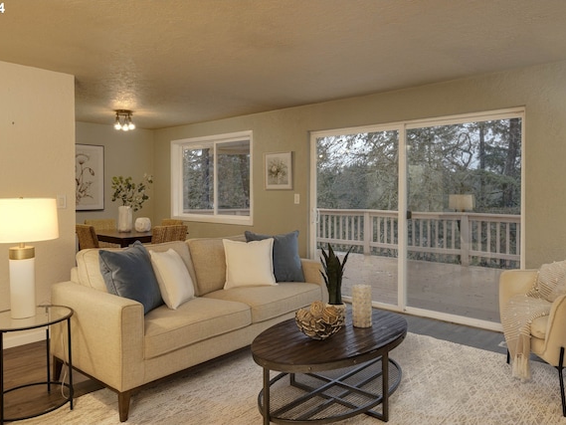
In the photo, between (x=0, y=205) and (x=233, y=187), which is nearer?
(x=0, y=205)

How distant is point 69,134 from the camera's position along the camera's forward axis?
158 inches

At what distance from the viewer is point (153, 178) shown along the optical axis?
24.6ft

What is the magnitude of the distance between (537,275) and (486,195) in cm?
105

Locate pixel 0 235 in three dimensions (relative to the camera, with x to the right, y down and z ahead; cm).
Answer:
(-160, 13, 250)

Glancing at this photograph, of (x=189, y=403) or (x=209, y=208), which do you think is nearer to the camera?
(x=189, y=403)

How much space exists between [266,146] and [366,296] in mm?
3443

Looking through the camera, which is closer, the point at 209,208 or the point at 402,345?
the point at 402,345

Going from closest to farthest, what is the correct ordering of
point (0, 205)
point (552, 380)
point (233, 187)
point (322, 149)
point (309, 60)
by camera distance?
point (0, 205) < point (552, 380) < point (309, 60) < point (322, 149) < point (233, 187)

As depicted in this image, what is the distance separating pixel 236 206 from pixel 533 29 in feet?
14.4

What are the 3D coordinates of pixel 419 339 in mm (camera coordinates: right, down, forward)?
(1162, 1086, 3802)

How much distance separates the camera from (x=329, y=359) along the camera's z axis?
2243mm

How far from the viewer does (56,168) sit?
392 centimetres

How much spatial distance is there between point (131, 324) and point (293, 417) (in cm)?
104

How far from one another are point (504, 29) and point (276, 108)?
3.13m

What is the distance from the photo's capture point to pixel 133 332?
249 centimetres

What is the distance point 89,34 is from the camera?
2.95 m

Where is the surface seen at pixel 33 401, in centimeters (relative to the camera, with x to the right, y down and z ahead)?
(-151, 115, 267)

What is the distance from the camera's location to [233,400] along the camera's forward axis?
270 centimetres

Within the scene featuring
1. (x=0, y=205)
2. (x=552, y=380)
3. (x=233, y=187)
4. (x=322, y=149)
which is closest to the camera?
(x=0, y=205)

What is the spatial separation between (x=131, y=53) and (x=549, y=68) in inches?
133

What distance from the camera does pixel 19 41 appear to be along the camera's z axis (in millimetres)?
3083

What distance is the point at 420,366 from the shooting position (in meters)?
3.21
